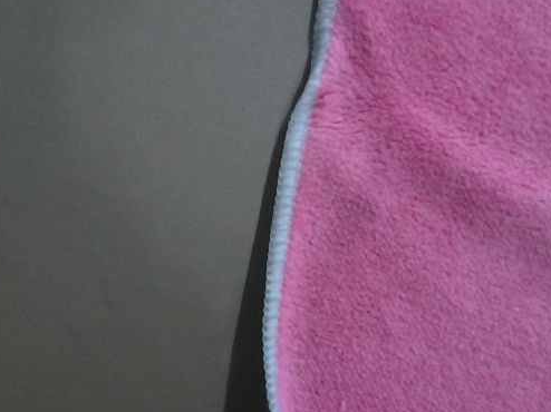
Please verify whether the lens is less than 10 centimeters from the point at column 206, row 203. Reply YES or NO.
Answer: NO.
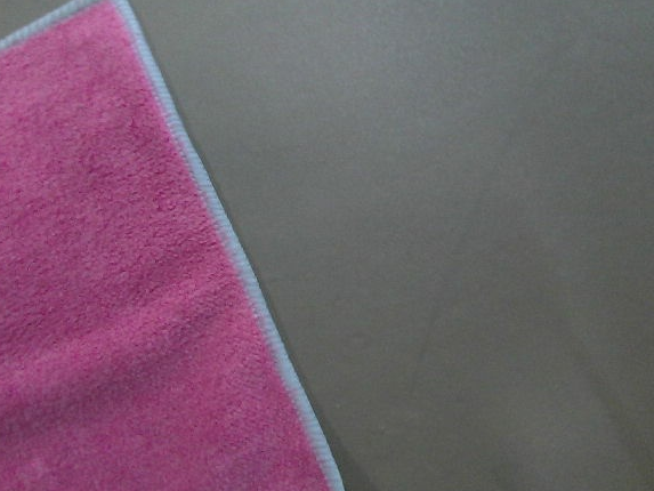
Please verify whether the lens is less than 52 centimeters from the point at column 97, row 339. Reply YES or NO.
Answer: YES.
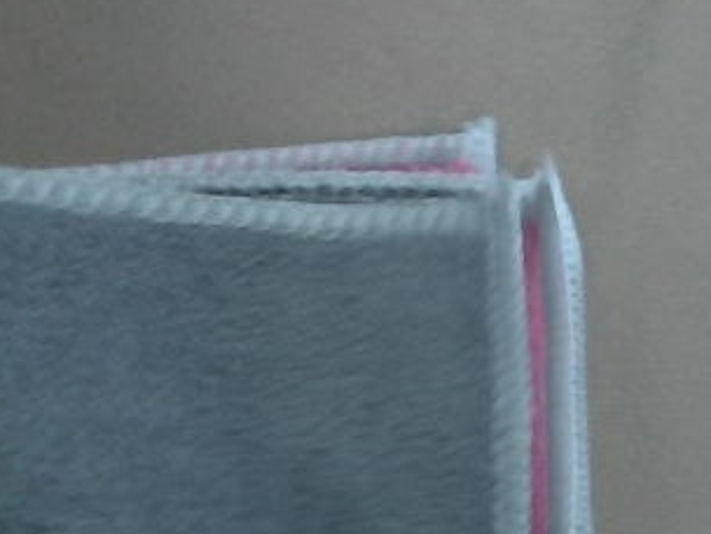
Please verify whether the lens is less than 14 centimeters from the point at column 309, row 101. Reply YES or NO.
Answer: NO.
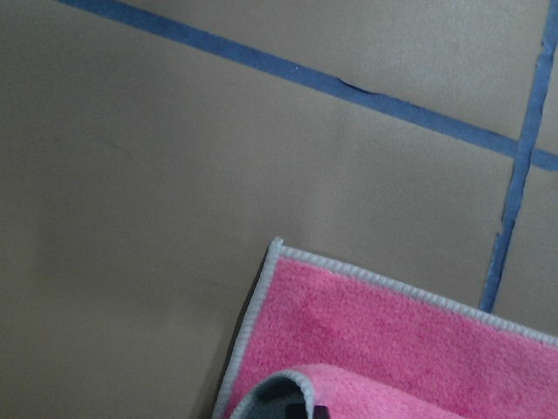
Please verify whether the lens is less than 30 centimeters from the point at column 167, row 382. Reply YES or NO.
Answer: YES.
